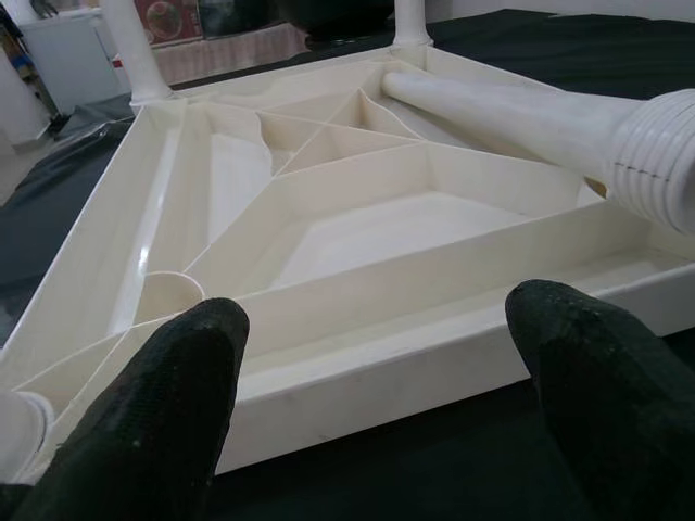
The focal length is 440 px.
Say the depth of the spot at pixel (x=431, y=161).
approximately 29.1cm
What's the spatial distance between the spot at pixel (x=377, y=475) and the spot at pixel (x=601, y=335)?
approximately 10.4cm
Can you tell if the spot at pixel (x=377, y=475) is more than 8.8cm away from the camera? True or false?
true
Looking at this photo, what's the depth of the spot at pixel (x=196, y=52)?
approximately 124.9cm
